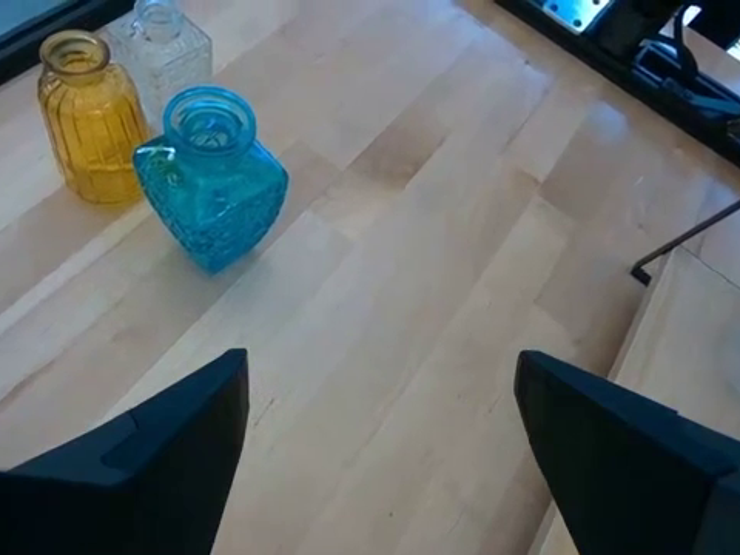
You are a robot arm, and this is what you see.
Does a tool sliding straight from the teal-blue vase at 213,178 to the amber vase at 87,90 move toward the image's left edge?
Answer:
yes
In a Ken Burns effect going from the amber vase at 87,90 to the teal-blue vase at 213,178, does the view drift right or left?
Answer:
right
